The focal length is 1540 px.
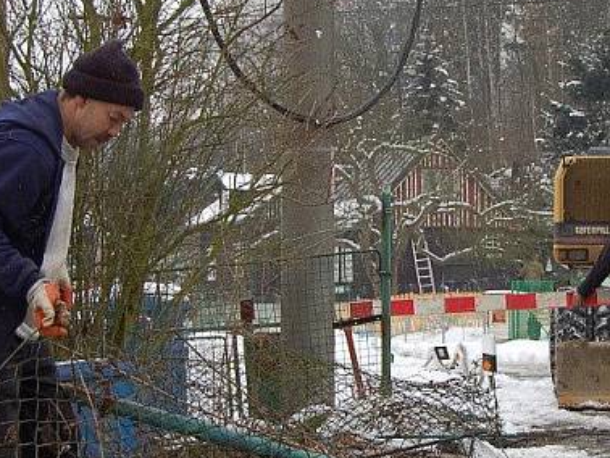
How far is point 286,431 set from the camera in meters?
5.48

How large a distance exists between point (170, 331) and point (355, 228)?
2856 cm

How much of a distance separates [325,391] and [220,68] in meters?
1.80

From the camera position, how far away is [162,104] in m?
7.84

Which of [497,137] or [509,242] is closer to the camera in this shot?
[509,242]

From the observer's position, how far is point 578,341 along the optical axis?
13308mm

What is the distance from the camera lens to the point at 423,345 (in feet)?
72.3

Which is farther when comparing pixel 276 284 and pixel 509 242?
pixel 509 242

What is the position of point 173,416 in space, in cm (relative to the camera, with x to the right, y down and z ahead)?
(-44, 63, 513)

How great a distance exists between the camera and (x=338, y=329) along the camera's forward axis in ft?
37.7

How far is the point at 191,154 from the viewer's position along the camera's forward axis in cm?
795

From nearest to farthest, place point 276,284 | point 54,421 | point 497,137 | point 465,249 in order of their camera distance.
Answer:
point 54,421
point 276,284
point 465,249
point 497,137

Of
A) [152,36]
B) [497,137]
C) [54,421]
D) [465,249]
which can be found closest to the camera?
[54,421]

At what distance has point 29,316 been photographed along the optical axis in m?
4.69

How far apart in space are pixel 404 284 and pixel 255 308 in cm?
3761

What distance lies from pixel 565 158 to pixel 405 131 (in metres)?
28.8

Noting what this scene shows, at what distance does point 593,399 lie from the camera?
13.1m

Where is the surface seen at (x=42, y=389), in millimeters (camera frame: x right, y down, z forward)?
(-843, 517, 4989)

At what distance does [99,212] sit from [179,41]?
3.19 ft

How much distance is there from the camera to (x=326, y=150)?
9722 mm

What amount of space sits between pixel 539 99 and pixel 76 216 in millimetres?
46920

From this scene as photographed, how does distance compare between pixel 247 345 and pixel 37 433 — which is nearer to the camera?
pixel 37 433

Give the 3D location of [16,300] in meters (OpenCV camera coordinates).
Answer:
(-0.90, 0.22, 4.86)
